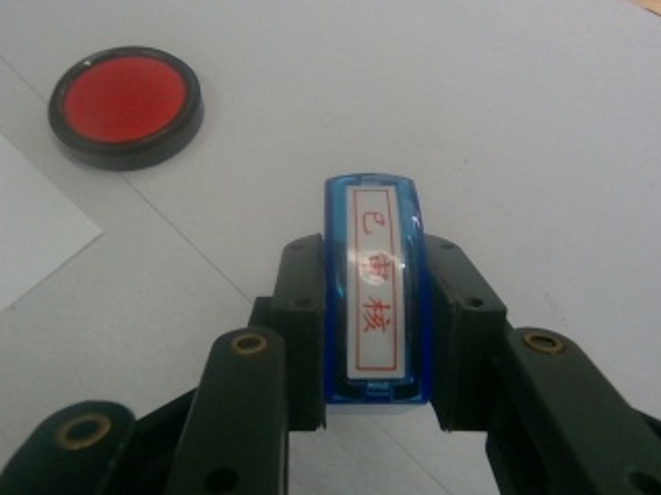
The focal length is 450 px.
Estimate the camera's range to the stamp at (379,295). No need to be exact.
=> about 9 centimeters
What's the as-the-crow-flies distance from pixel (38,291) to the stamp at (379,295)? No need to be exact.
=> about 15 centimeters
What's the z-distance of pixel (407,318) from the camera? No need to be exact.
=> about 8 centimeters
